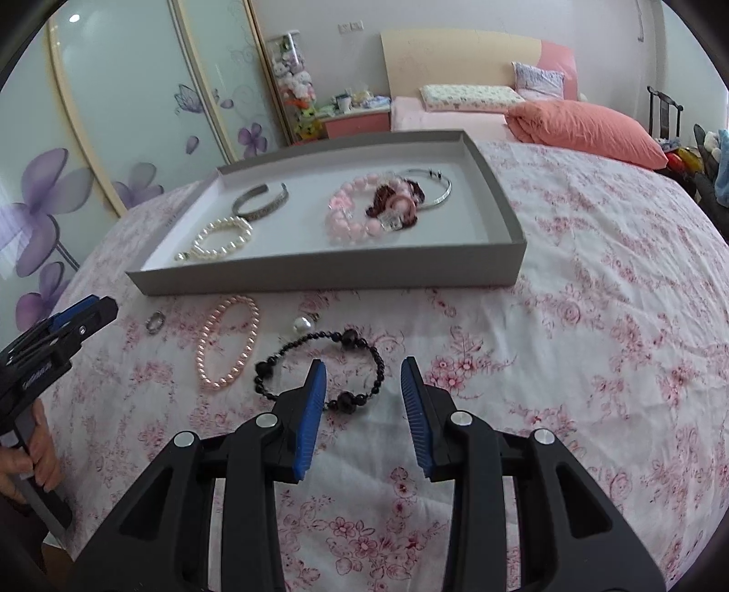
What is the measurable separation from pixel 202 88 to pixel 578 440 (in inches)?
68.94

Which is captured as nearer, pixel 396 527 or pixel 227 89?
pixel 396 527

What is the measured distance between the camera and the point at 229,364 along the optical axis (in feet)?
0.51

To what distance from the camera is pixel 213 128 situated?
1178 mm

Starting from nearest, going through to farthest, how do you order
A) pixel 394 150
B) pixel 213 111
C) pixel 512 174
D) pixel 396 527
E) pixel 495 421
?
1. pixel 396 527
2. pixel 495 421
3. pixel 512 174
4. pixel 394 150
5. pixel 213 111

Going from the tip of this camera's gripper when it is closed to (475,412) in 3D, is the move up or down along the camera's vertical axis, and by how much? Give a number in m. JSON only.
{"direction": "down", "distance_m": 0.018}

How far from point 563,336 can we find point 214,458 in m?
0.17

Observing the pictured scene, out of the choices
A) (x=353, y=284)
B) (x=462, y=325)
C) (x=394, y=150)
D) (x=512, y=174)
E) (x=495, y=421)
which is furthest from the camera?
(x=394, y=150)

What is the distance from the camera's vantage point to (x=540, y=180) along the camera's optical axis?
9.19 inches

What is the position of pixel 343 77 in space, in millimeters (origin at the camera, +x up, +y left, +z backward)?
(1613, 150, -1617)

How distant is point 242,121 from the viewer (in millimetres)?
1396

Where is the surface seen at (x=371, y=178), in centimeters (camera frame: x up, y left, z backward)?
(10.9, -0.7, -24.5)

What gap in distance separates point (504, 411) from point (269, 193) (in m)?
0.30

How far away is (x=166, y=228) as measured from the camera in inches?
9.81

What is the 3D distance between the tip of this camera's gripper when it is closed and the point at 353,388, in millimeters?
13

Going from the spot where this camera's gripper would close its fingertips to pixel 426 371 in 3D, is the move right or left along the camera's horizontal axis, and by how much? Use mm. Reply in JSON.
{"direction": "right", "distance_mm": 30}

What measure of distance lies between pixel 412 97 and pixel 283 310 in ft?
6.81

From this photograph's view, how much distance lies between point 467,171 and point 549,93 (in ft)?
6.63

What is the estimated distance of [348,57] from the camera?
4.879 feet

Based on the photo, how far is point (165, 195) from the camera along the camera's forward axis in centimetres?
43.8

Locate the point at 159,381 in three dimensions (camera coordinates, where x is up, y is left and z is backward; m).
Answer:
(-0.061, 0.146, -0.155)

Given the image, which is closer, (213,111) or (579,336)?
(579,336)

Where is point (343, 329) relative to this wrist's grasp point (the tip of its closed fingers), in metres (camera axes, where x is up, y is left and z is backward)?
(0.017, 0.013, -0.030)

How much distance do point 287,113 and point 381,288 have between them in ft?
7.20

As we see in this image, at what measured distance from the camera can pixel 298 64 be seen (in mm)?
1418

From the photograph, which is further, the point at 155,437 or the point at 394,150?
the point at 394,150

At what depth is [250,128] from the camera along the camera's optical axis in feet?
4.91
